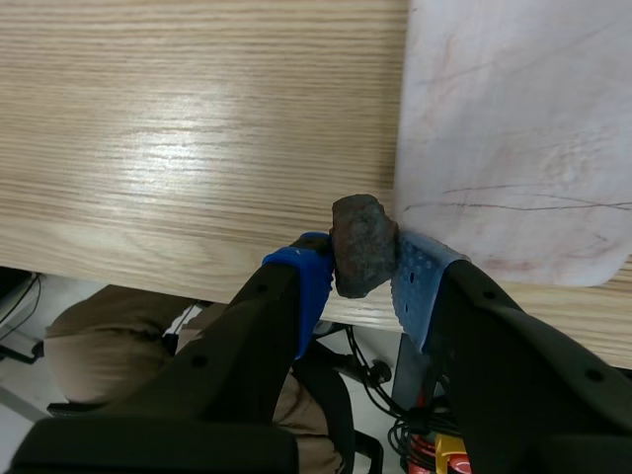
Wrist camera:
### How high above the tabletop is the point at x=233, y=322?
Its height is 53 millimetres.

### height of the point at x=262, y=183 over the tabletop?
It's 0 millimetres up.

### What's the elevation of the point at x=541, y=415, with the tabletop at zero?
It's 58 millimetres up.

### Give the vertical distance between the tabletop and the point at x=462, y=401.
It's 42 millimetres up.

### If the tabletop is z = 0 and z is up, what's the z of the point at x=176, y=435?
It's 85 millimetres up.

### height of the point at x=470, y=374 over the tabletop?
Its height is 40 millimetres.

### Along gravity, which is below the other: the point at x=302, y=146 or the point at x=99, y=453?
It's the point at x=302, y=146.

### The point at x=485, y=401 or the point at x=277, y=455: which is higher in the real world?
It's the point at x=277, y=455.

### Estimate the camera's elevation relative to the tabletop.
It's 105 millimetres up.

